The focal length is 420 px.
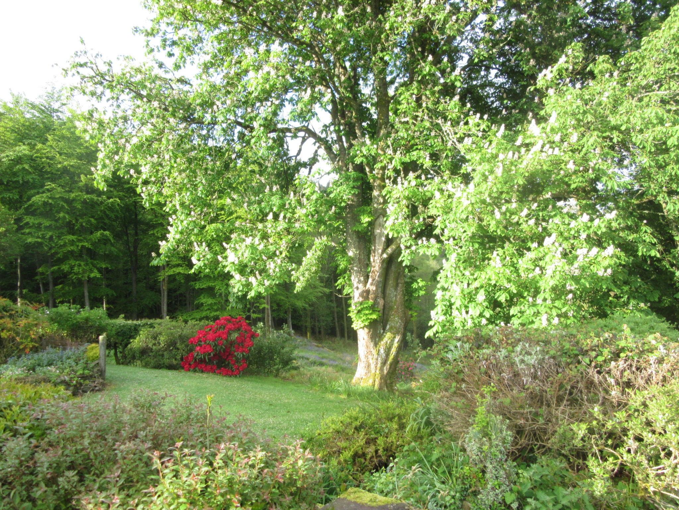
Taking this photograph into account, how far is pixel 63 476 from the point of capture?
2.96 metres

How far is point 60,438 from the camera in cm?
316

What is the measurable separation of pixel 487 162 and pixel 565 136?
1.74 m

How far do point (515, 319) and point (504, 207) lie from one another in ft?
6.34

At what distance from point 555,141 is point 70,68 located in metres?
10.0

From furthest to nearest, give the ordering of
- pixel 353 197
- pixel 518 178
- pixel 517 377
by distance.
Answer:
pixel 353 197, pixel 518 178, pixel 517 377

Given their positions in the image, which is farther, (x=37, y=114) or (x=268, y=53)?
(x=37, y=114)

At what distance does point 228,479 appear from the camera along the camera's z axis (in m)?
2.75

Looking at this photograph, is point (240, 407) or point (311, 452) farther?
point (240, 407)

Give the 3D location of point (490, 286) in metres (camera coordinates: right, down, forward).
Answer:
(2.53, 0.52, 7.09)

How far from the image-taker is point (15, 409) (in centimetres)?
348

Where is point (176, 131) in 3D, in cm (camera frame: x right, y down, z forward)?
(-376, -285, 977)

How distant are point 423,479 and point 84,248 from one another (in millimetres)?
26830

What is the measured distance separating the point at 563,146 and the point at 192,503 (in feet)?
25.2

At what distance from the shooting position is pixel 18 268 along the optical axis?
2473 cm

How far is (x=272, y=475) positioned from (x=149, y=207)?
27.9ft

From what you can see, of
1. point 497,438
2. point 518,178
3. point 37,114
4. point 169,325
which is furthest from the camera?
point 37,114

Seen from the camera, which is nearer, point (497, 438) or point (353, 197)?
point (497, 438)

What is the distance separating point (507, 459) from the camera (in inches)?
158

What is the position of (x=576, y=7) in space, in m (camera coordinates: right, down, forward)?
(4.89, -5.10, 8.73)

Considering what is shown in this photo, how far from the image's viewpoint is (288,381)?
1294 cm

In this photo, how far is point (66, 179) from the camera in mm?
24062

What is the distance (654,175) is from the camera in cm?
768
